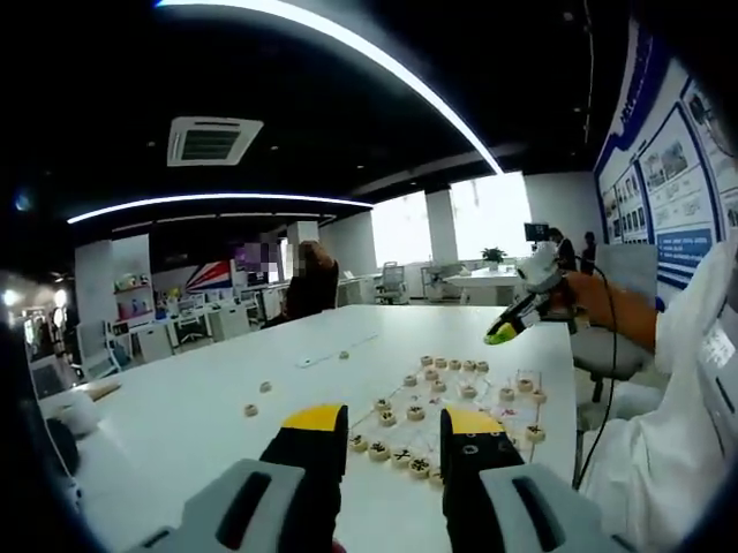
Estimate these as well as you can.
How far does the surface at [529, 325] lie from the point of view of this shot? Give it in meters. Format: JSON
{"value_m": 0.364}

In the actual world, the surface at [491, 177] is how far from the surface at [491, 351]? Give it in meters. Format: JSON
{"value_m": 4.796}

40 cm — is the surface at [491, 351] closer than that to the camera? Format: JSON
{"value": false}

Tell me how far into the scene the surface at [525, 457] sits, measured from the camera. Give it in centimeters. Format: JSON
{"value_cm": 20.2}

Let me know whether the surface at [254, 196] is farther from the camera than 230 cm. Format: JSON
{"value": true}

